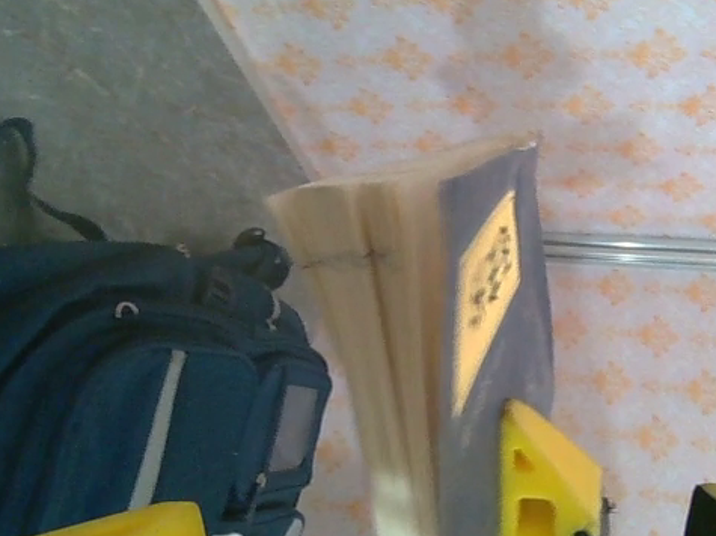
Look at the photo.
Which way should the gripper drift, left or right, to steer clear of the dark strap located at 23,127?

Right.

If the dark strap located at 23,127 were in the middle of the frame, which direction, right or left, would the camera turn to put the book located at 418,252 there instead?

Right.

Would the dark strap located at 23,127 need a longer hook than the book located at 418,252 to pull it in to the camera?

Yes.

